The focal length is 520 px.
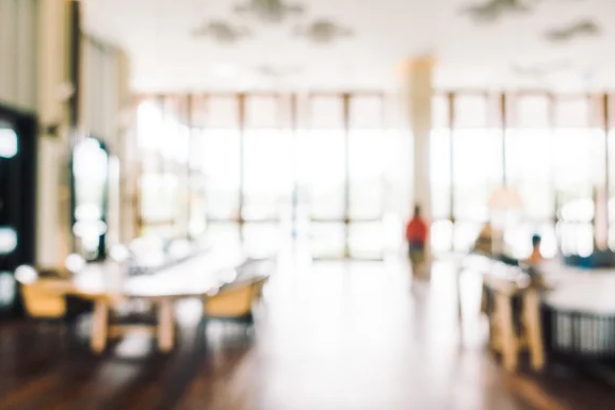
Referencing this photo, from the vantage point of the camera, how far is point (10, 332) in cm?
588

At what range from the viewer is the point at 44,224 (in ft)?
24.3

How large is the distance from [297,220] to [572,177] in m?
7.01

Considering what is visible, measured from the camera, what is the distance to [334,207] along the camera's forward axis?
13.2 m

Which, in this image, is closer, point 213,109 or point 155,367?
point 155,367

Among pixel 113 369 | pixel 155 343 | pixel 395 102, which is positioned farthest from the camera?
pixel 395 102

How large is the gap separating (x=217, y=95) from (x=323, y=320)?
8.20 meters

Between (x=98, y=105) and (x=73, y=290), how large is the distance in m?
5.27

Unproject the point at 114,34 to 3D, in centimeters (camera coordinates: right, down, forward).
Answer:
(-330, -292, 888)

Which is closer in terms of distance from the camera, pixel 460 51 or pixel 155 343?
pixel 155 343

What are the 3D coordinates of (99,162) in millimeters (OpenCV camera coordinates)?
(-3732, -765, 9309)

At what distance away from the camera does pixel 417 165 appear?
10.9m

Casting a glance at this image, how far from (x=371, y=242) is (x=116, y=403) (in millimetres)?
10028

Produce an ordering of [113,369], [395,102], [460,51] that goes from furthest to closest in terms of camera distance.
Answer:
[395,102]
[460,51]
[113,369]

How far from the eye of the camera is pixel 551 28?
335 inches

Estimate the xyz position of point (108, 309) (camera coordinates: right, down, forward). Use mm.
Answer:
(-2074, 1087, 5395)

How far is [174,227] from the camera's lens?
13.2 meters

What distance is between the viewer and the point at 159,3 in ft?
24.8

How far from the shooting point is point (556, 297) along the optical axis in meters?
4.51

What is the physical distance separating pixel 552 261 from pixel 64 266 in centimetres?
578

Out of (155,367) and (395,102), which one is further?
(395,102)

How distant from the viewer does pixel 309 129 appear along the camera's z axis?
13307mm

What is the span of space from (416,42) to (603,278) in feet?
18.8
